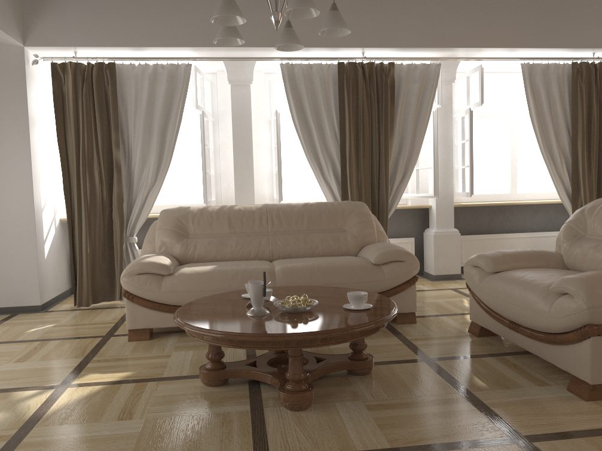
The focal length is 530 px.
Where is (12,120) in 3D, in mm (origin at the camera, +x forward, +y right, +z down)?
(4567, -2478, -900)

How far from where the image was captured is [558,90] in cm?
533

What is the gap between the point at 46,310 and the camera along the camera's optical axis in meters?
4.73

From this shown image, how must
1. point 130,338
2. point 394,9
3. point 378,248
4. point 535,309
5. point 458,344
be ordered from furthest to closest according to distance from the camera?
point 394,9 → point 378,248 → point 130,338 → point 458,344 → point 535,309

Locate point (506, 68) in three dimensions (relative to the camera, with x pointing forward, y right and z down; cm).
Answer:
(598, 232, -177)

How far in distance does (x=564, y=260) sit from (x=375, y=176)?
213cm

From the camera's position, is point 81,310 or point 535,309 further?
point 81,310

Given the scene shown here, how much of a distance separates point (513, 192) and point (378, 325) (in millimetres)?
4466

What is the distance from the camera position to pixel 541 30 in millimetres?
5108

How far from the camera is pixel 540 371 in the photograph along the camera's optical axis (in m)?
2.79

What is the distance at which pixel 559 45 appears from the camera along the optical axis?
5.14 m

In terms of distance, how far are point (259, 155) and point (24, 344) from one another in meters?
2.99

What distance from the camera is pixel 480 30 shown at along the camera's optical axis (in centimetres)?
503

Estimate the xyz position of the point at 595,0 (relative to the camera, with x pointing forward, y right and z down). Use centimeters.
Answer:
(516, 286, -219)

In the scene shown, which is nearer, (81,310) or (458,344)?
(458,344)

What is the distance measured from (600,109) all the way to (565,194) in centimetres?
92

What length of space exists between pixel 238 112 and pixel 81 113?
1464 millimetres

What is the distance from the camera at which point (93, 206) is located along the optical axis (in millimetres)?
4792

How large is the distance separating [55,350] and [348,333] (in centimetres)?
219

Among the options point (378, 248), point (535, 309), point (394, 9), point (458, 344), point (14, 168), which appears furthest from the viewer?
point (394, 9)

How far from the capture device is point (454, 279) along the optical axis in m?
5.63

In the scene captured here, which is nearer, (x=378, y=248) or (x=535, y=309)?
(x=535, y=309)

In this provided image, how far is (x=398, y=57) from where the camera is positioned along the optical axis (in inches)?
208
